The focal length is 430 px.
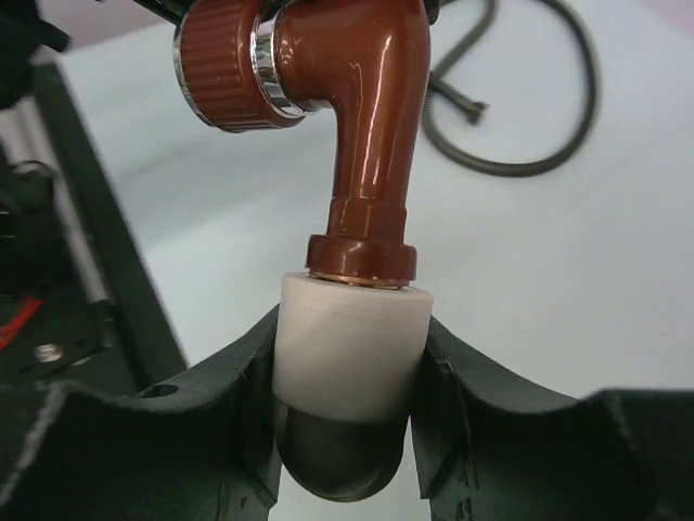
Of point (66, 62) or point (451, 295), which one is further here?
point (66, 62)

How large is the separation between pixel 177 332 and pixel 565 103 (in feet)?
1.549

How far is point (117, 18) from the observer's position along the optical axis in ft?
1.678

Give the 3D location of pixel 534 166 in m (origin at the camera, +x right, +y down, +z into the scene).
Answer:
(0.184, -0.098, 0.426)

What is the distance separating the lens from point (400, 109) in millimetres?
100

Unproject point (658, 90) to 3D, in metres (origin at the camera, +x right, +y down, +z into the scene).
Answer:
(0.362, -0.204, 0.494)

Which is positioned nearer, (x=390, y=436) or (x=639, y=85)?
(x=390, y=436)

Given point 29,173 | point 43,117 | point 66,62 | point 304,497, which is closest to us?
point 304,497

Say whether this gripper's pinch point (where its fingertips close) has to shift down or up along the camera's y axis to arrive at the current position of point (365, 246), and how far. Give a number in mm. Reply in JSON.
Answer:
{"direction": "up", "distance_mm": 21}

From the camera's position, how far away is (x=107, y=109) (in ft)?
1.463

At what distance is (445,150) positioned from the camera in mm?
432

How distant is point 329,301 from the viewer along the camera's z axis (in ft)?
0.307

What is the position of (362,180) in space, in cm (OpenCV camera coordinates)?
(0.3, -2.0, 10.0)

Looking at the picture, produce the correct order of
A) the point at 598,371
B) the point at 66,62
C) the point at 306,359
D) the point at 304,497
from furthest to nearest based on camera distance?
1. the point at 66,62
2. the point at 598,371
3. the point at 306,359
4. the point at 304,497

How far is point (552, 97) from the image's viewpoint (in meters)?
0.482

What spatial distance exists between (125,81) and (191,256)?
238 millimetres

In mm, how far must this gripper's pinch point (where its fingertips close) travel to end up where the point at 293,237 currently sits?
249

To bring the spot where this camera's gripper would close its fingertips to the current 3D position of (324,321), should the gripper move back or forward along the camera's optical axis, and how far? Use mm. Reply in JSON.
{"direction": "back", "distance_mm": 55}

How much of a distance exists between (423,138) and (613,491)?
446mm

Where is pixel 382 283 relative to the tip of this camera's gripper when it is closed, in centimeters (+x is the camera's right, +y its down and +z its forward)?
(0.8, -1.2, -5.1)

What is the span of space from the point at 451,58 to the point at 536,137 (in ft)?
0.446

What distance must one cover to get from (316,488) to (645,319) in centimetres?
40.2

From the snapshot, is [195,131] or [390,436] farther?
[195,131]

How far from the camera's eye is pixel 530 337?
1.176ft

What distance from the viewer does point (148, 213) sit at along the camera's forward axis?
39.4 centimetres

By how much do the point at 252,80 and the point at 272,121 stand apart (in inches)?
0.48

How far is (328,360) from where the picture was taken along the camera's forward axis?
9.6 cm
